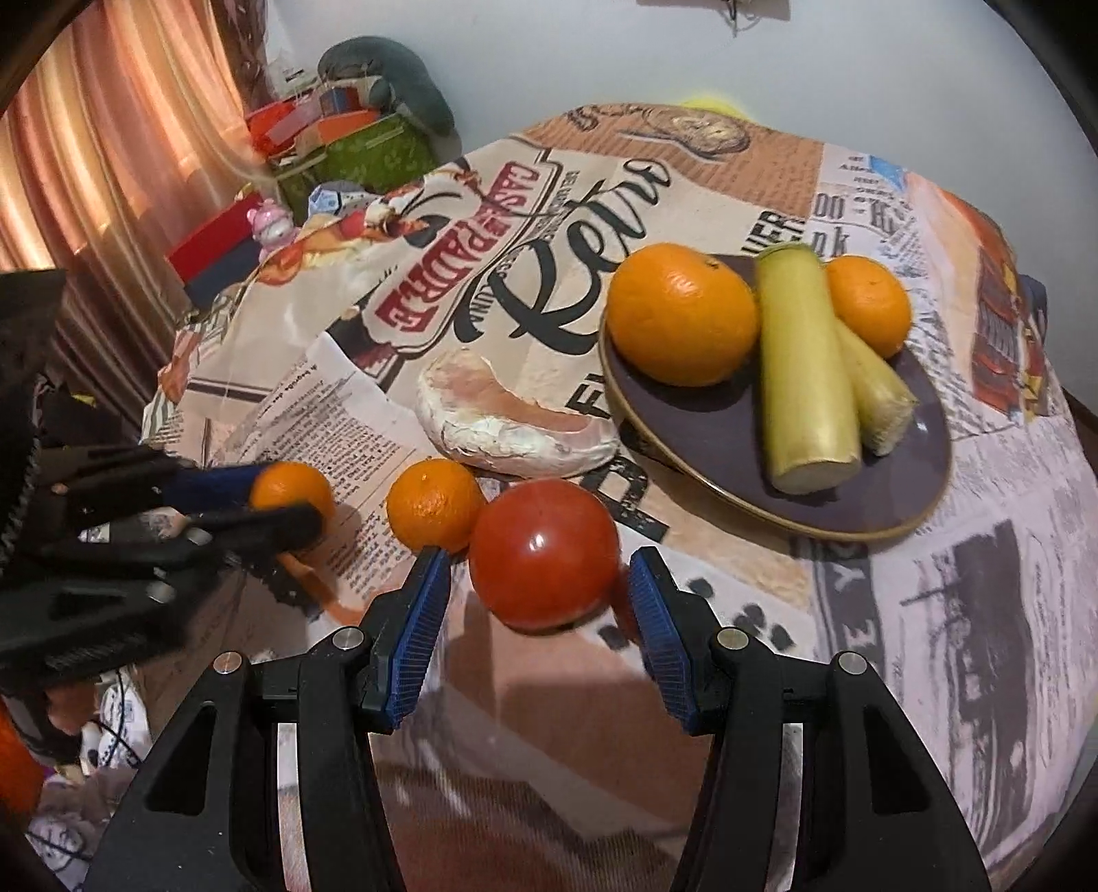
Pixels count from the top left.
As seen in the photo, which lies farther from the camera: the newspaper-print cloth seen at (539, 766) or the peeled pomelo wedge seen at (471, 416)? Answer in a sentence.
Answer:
I think the peeled pomelo wedge.
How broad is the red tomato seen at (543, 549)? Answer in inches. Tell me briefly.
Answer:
Approximately 2 in.
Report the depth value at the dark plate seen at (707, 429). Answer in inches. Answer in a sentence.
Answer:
It's roughly 6 in from the lens.
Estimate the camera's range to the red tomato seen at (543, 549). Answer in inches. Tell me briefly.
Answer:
Somewhere near 5 in.
